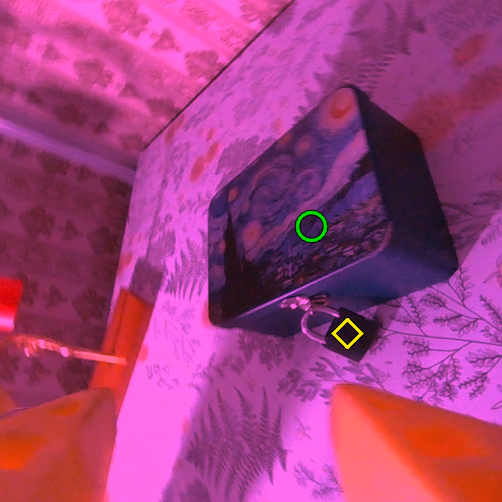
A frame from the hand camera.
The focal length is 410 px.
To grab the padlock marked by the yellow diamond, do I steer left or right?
right
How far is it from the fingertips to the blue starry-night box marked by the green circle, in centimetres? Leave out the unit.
18.9
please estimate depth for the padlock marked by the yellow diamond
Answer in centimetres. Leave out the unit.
28.2
